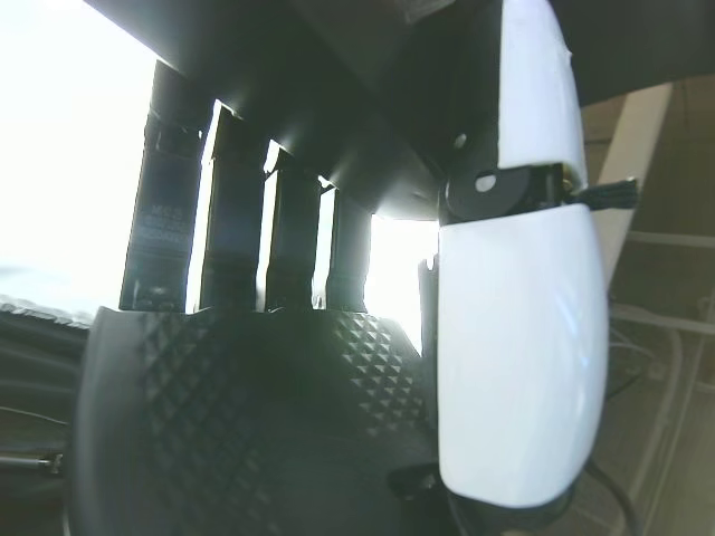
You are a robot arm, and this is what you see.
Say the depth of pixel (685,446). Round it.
1.67 meters

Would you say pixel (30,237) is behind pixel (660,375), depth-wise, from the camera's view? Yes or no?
No

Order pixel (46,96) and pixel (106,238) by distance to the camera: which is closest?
Pixel (46,96)

